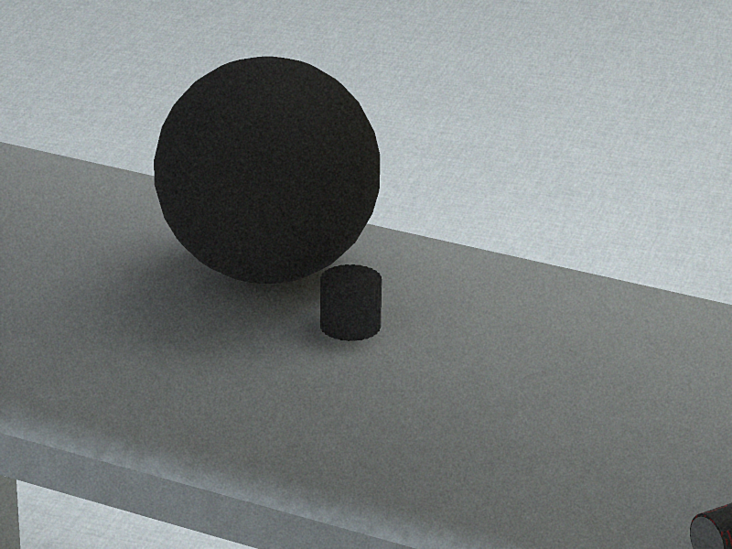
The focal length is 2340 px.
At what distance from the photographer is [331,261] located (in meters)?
0.684

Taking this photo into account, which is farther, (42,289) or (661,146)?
(661,146)

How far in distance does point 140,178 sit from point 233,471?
7.22 inches

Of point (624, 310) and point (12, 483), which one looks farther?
point (12, 483)

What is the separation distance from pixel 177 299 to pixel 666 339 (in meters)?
0.143

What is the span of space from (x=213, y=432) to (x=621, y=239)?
670mm

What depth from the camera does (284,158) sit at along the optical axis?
656mm

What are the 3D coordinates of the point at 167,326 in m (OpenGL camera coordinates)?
(-0.057, -0.015, -0.672)

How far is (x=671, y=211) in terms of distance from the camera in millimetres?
1295

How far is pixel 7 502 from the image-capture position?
0.846 metres

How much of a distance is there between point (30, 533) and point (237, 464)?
0.412m

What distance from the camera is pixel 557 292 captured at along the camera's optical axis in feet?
2.281

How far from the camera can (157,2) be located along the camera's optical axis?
157.5 centimetres

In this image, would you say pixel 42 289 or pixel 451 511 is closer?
pixel 451 511

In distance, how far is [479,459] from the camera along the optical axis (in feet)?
2.001

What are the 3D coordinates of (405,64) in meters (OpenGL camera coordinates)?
(0.025, 0.133, -1.482)

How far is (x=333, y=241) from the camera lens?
67.2 centimetres
